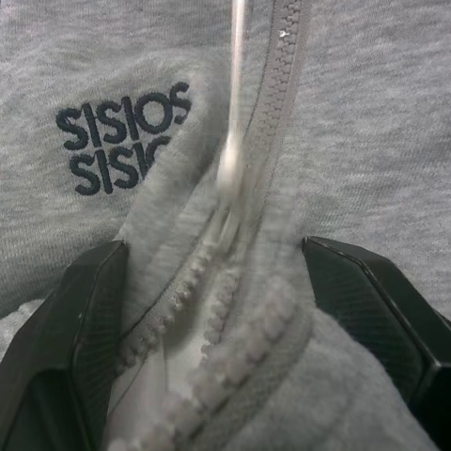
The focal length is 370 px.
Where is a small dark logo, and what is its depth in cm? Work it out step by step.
Location: (125, 116)
Edges: (121, 99), (139, 180)
Size in the image = √((139 - 121)² + (180 - 99)²) = 83 px
Actual size ≈ 2.3 cm
Distance = focal length × actual size / size in the image = 370 × 2.3 / 83 = 10.3 cm
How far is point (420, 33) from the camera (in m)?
0.10
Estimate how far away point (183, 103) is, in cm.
10.0
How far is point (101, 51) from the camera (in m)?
0.11
